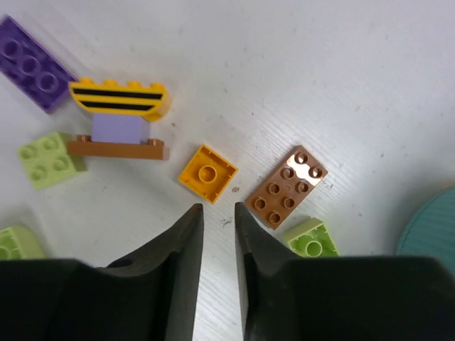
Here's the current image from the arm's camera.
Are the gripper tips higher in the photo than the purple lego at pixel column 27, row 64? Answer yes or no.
no
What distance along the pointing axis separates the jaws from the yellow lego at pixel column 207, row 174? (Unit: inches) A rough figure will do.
2
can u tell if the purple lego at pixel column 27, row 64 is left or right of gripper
left
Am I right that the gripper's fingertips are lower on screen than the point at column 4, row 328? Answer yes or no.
no
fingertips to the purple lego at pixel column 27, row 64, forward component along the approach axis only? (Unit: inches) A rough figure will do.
4
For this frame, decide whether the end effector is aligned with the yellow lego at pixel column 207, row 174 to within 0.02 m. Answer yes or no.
no
